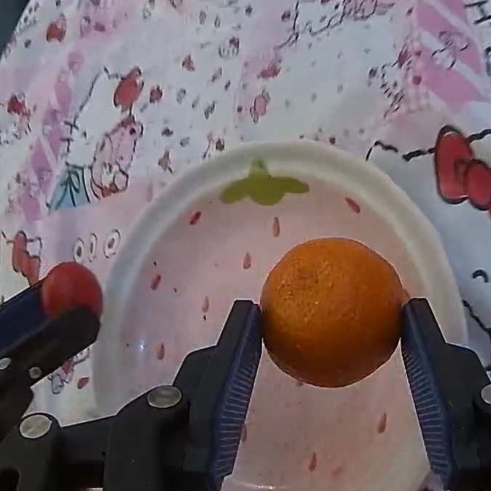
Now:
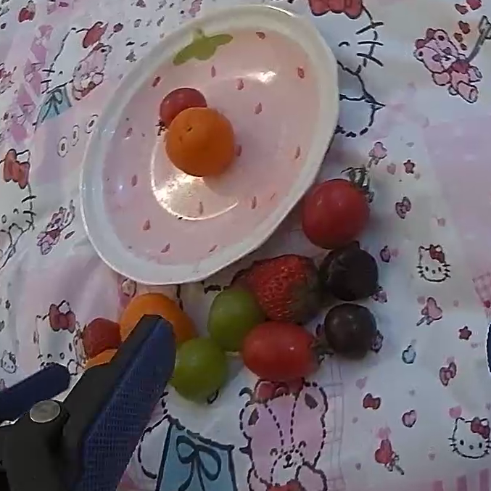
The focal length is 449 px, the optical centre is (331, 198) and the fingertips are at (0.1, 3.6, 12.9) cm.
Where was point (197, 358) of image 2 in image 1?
out of view
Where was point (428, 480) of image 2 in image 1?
out of view
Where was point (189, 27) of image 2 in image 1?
[247, 150]
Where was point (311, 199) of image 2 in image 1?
out of view
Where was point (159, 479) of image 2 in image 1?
out of view
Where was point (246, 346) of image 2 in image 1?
out of view
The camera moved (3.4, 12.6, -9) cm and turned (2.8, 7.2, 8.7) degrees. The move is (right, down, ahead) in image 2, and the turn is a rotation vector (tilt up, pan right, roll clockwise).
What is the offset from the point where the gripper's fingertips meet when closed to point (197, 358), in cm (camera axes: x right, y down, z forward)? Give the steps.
In image 1: out of view, so can't triangulate
Depth by eye ≈ 20.1 cm
Right of the camera ≈ -6.5 cm
Down from the camera ≈ 7.8 cm
From the fingertips = (right, down, depth) − fingertips = (-6.5, 7.8, 20.1) − (0.1, 3.6, 12.9) = (-6.6, 4.2, 7.2) cm
Between the fingers? no
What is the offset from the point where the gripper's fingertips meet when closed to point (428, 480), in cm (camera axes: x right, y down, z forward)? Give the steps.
In image 1: out of view, so can't triangulate
Depth by eye ≈ 14.7 cm
Right of the camera ≈ 3.8 cm
Down from the camera ≈ 11.0 cm
From the fingertips = (right, down, depth) − fingertips = (3.8, 11.0, 14.7) − (0.1, 3.6, 12.9) = (3.7, 7.4, 1.8) cm
Between the fingers? no
